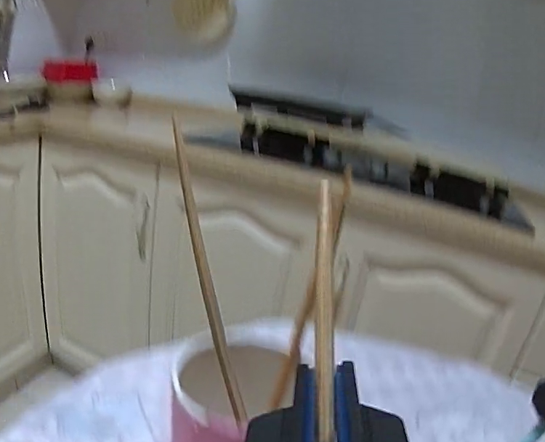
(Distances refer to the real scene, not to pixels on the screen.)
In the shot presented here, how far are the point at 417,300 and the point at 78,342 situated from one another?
0.957m

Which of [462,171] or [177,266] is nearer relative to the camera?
[462,171]

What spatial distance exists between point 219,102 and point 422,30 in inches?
27.53

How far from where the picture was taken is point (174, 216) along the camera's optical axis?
94.8cm

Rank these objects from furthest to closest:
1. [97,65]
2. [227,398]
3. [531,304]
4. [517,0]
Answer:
[97,65]
[517,0]
[531,304]
[227,398]

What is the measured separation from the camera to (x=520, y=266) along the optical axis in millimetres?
698

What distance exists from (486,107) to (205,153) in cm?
82.2

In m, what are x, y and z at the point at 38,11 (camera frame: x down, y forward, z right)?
(-0.835, 1.451, -0.930)

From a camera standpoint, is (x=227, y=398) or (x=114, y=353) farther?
(x=114, y=353)

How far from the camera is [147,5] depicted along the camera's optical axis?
1497mm

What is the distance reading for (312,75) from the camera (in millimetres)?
1342

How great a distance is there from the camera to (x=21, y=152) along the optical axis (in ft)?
3.310

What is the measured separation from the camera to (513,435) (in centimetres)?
32.7

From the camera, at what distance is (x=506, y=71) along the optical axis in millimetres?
1119

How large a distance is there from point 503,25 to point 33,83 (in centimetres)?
150.7

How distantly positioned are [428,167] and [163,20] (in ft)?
3.561

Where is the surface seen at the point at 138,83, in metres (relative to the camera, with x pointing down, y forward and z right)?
(-0.524, 1.584, -0.510)

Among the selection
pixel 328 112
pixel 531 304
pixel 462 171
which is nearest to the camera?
pixel 531 304

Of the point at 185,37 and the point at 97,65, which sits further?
the point at 97,65

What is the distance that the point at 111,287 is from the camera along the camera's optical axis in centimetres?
107.7

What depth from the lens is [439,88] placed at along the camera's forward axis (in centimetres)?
120.8

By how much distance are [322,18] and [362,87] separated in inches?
10.12

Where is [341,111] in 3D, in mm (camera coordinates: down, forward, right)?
(-228, 898, 138)
